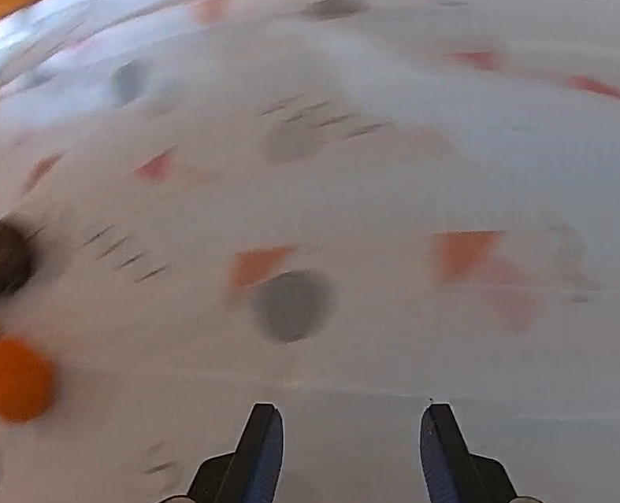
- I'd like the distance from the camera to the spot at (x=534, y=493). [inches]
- The spot at (x=534, y=493) sits about 5.0 inches away.
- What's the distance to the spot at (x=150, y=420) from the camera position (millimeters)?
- 179 millimeters from the camera.
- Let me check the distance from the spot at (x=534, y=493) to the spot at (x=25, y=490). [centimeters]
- Looks like 21.3 centimeters.
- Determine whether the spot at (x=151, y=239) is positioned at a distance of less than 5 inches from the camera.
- No.
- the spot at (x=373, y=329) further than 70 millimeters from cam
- Yes.
